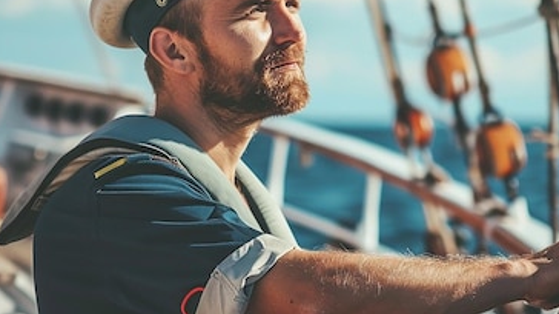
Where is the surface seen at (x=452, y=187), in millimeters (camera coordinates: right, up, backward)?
(648, -112, -4695)

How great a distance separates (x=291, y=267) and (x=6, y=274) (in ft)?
4.82

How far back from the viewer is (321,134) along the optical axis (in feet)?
18.1

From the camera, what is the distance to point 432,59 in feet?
16.3

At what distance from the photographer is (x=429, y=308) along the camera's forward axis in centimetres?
137

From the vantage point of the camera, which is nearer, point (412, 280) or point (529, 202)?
point (412, 280)

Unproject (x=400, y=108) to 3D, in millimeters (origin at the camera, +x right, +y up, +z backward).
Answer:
(500, 201, -5199)

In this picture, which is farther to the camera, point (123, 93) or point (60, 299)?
point (123, 93)

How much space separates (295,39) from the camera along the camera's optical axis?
1.66 meters

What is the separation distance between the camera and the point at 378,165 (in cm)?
477

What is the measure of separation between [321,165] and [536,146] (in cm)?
822

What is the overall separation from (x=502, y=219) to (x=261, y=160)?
43.1 m

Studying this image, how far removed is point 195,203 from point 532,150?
149ft

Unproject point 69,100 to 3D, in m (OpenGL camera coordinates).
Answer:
(-1.18, 0.32, -7.13)

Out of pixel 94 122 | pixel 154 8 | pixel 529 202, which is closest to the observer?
pixel 154 8

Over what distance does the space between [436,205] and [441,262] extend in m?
2.99

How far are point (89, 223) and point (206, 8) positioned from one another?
1.10 ft

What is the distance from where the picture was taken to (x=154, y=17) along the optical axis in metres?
1.70

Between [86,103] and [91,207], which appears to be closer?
[91,207]

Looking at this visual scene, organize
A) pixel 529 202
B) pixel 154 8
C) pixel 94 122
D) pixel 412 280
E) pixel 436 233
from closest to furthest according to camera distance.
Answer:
1. pixel 412 280
2. pixel 154 8
3. pixel 436 233
4. pixel 94 122
5. pixel 529 202

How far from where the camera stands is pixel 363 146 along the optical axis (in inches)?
207

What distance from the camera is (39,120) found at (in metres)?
7.29

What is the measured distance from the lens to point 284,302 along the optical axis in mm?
1373
